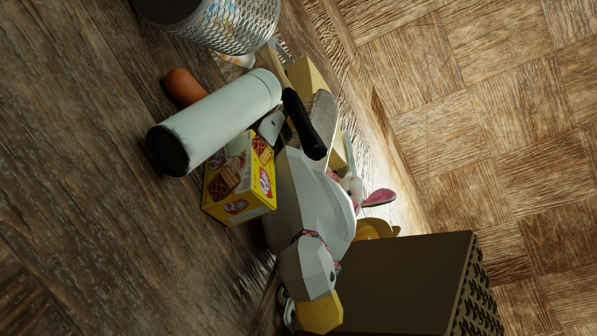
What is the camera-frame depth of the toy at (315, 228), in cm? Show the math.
Opposite edges: (324, 170), (301, 327)
Actual size parallel to the image plane ≈ 23.1 cm
Apparent size = √((324 - 301)² + (327 - 170)²) = 159 px
Focal length ≈ 430 px
Depth = focal length × actual size / apparent size = 430 × 23.1 / 159 = 62.5 cm
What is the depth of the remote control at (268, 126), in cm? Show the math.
Opposite edges: (280, 111), (266, 143)
Actual size parallel to the image plane ≈ 7.2 cm
Apparent size = √((280 - 266)² + (143 - 111)²) = 35 px
Depth = focal length × actual size / apparent size = 430 × 7.2 / 35 = 88.5 cm
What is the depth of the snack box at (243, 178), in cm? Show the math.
Opposite edges: (238, 134), (238, 224)
Actual size parallel to the image plane ≈ 12.3 cm
Apparent size = 224 - 134 = 90 px
Depth = focal length × actual size / apparent size = 430 × 12.3 / 90 = 58.8 cm
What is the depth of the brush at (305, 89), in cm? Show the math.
Opposite edges: (297, 59), (346, 166)
Actual size parallel to the image plane ≈ 29.0 cm
Apparent size = √((346 - 297)² + (166 - 59)²) = 118 px
Depth = focal length × actual size / apparent size = 430 × 29.0 / 118 = 105.7 cm
